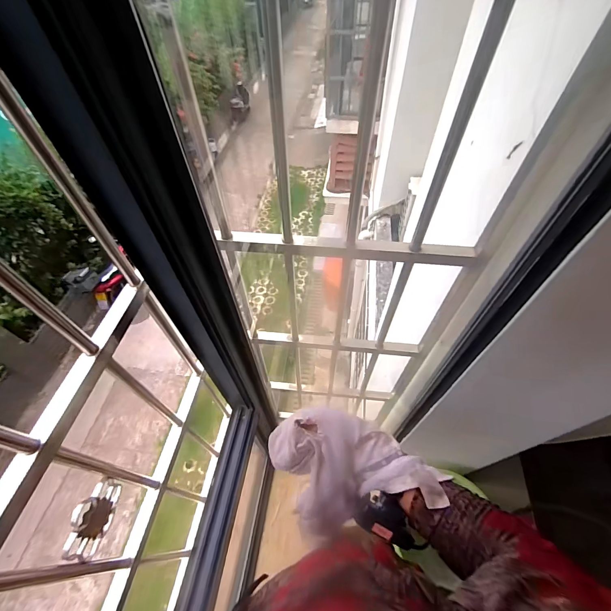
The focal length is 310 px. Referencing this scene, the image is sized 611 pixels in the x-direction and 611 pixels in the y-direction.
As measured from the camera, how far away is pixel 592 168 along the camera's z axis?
28.0 centimetres

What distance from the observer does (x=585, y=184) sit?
0.288 m

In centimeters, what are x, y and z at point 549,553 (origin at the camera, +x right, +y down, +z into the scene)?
(24.4, 24.8, 30.7)

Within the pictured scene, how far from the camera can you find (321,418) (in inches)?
17.07

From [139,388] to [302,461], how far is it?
0.305 meters

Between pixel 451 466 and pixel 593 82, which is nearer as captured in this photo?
pixel 593 82

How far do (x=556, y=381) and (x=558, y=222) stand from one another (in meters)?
0.618

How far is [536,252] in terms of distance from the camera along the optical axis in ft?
1.163

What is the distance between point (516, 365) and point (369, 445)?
640mm

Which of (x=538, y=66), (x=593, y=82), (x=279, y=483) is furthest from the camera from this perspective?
(x=279, y=483)

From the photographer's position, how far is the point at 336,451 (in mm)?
428

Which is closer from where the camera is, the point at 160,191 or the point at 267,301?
the point at 160,191

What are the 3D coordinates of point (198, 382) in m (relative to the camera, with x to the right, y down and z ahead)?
(-0.263, 0.189, 0.753)

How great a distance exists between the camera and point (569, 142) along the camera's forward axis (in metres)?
0.361

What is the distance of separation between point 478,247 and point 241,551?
128.8 centimetres

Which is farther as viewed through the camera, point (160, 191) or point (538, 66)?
point (538, 66)

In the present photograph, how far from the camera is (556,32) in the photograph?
431 mm

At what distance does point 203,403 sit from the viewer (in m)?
1.620

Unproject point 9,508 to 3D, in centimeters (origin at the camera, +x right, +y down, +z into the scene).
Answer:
(-30.8, 21.1, 31.9)

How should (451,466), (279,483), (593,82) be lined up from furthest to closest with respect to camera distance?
(279,483) → (451,466) → (593,82)

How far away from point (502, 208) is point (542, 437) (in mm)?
655

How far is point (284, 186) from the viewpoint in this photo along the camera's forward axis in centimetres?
46.0

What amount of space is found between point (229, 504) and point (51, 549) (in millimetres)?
437
